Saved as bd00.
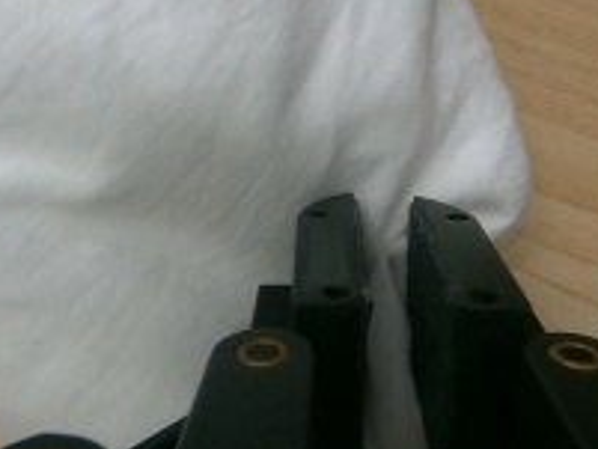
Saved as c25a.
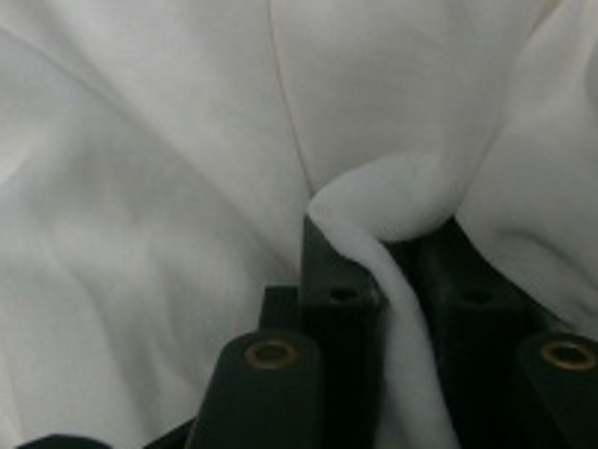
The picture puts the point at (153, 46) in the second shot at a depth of one hundred fifty-three millimetres.
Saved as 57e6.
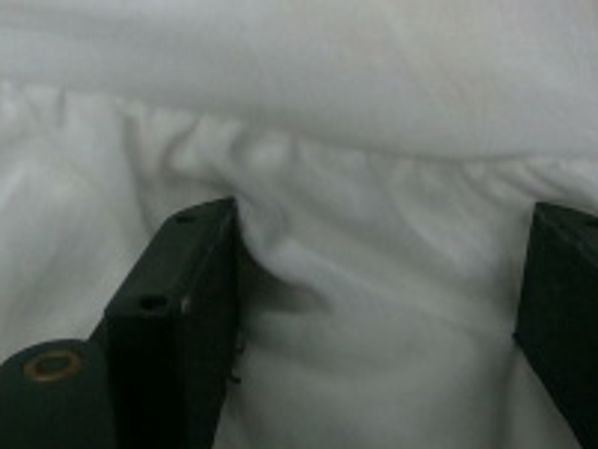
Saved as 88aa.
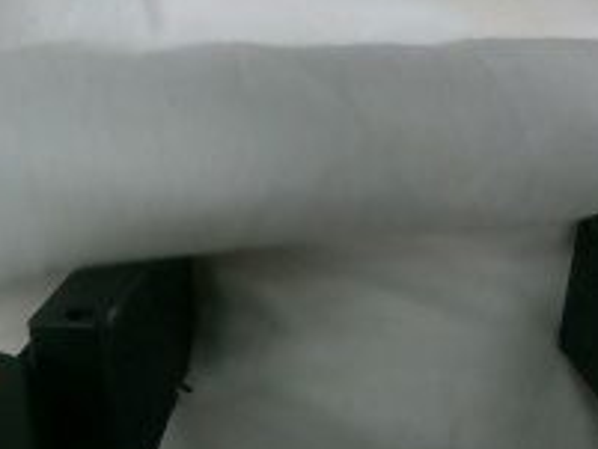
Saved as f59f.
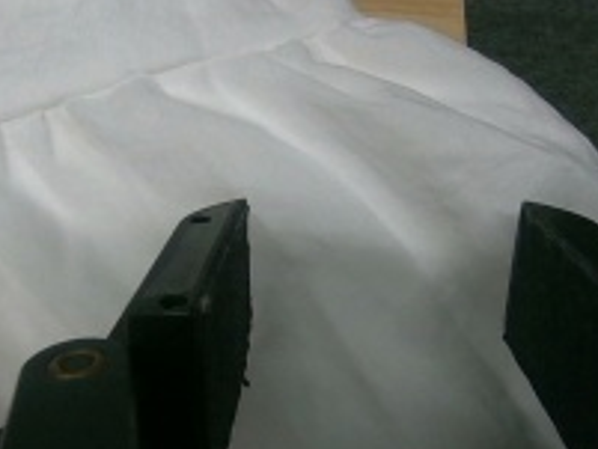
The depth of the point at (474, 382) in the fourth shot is ninety-five millimetres.
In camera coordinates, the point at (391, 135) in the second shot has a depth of one hundred thirty-nine millimetres.
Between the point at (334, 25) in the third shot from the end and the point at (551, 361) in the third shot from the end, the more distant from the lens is the point at (334, 25) in the third shot from the end.
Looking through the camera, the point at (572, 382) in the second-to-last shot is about ninety-six millimetres away.
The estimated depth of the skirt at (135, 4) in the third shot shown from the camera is one hundred forty-eight millimetres.
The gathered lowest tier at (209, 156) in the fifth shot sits one hundred fifty-two millimetres from the camera.
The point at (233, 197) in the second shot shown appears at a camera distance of one hundred thirty-five millimetres.
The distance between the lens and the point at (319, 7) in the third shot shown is one hundred forty-five millimetres.
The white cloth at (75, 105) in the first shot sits eighty-two millimetres from the camera.
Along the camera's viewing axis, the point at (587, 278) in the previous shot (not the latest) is ninety-five millimetres out.
